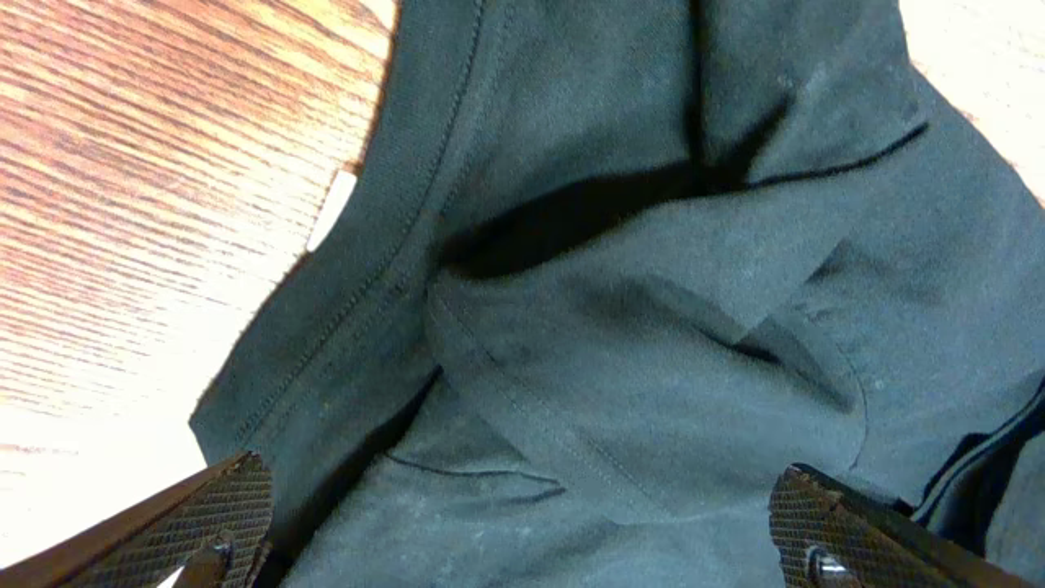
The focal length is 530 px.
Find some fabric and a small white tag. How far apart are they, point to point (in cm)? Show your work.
Fabric: at (670, 280), depth ≈ 15.1 cm
Small white tag: at (338, 193), depth ≈ 15.1 cm
Difference in the image plane ≈ 9.8 cm
Depth difference = 15.1 - 15.1 = 0.0 cm
Distance = sqrt(difference in the image plane^2 + depth difference^2) = sqrt(9.8^2 + 0.0^2) = 9.8 cm
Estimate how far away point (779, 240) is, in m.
0.14
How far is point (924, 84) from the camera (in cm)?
15.3
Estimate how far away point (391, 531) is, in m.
0.19
